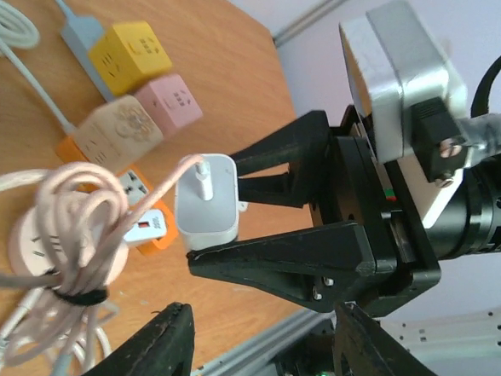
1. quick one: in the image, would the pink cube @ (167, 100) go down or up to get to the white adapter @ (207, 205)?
down
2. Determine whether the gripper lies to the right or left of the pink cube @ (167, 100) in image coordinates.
right
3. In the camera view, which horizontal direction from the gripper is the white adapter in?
left
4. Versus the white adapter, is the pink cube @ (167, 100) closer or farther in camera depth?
farther
